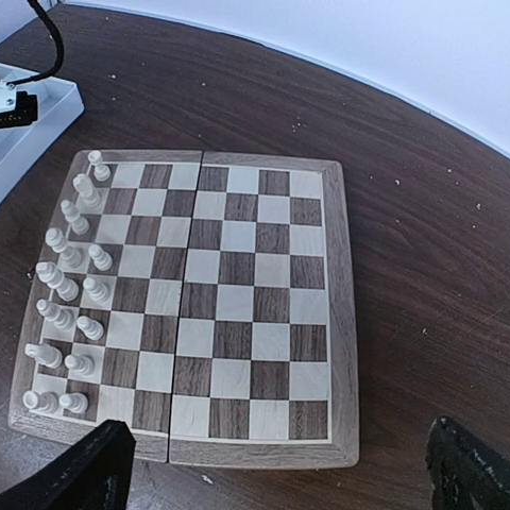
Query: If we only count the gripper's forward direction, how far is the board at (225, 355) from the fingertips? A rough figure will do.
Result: 151 millimetres
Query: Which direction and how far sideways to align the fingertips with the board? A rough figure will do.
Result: 37 millimetres to the left
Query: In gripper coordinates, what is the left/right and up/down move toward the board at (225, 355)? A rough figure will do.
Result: 37 millimetres to the left, 93 millimetres down
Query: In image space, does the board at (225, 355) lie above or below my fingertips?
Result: above
